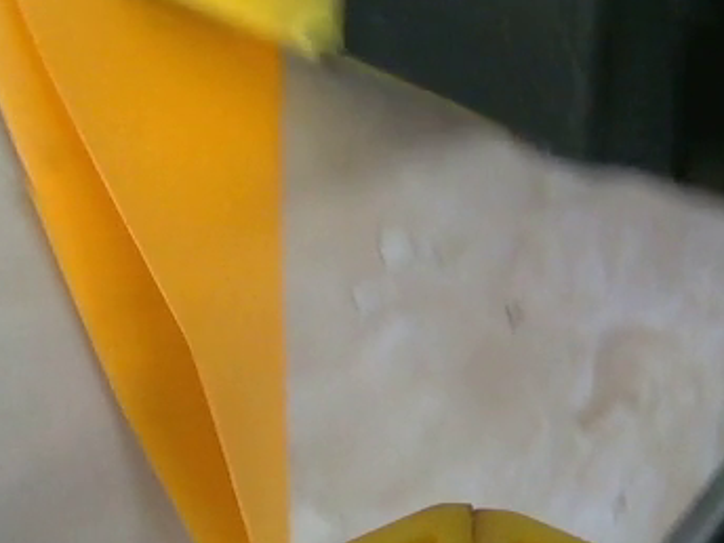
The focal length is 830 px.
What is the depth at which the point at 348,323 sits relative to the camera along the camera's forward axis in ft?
0.526

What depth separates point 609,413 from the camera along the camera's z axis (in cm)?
23.1

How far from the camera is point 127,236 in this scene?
5.05 inches

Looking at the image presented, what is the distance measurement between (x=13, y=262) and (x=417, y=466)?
0.096 meters

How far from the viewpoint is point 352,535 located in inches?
6.72

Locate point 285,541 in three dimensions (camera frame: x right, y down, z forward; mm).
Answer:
(-14, 50, 158)

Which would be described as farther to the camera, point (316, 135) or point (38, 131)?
point (316, 135)

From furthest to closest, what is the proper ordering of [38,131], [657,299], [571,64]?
[657,299] > [38,131] > [571,64]

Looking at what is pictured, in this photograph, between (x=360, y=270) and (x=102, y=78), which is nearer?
(x=102, y=78)

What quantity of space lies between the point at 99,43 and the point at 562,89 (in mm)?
66

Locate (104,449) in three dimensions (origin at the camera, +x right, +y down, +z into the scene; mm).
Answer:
(-39, 27, 132)

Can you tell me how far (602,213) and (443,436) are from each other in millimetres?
75

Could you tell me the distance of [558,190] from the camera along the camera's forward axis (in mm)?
199

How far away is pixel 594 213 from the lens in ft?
0.689

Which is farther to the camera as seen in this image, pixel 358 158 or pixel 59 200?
pixel 358 158

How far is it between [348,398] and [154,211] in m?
0.055

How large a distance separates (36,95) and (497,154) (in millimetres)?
98

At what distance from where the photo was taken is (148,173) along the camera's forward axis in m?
0.129

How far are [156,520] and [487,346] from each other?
0.270 ft

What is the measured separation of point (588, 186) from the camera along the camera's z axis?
0.207 m

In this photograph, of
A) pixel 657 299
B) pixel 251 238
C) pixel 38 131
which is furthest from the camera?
pixel 657 299

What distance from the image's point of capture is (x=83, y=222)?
0.123m

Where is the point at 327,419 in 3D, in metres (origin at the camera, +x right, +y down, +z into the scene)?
(-0.006, 0.028, 0.161)
